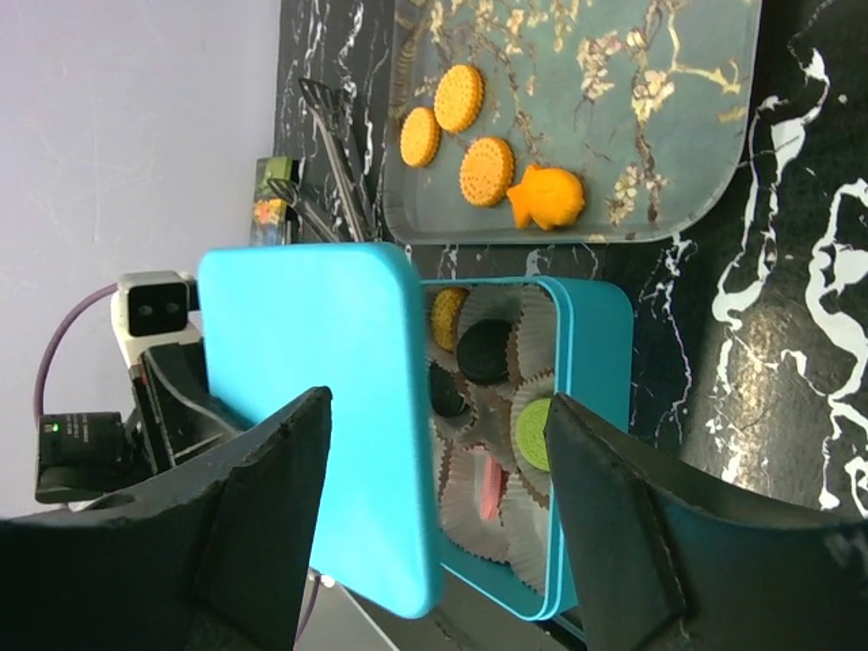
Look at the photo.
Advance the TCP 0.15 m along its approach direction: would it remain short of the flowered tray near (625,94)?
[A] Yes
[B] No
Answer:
[A] Yes
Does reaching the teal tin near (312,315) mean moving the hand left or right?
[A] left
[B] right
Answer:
[A] left
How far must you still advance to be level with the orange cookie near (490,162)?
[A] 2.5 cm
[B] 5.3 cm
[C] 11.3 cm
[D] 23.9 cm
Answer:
[D] 23.9 cm
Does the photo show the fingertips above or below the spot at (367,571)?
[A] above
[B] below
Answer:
[A] above
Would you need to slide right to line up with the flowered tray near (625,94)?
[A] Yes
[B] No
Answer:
[A] Yes
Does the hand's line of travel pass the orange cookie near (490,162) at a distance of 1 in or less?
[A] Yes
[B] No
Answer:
[B] No
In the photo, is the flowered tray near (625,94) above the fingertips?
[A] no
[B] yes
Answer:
[B] yes
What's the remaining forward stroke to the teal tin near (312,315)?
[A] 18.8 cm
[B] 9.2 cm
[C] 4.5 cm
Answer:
[B] 9.2 cm
